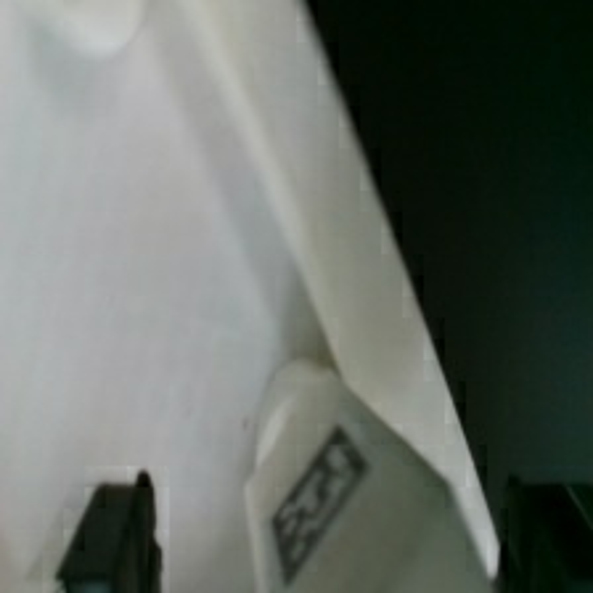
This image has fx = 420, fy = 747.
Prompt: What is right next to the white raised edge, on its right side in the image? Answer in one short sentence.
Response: A dark, nearly black area is right next to the white edge.

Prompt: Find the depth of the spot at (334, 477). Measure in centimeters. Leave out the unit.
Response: 9.1

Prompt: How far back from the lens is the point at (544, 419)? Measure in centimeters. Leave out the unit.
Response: 16.5

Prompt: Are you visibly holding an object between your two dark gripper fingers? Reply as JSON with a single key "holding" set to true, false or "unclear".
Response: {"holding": "unclear"}

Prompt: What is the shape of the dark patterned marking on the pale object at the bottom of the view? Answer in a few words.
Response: A slanted, elongated rectangle

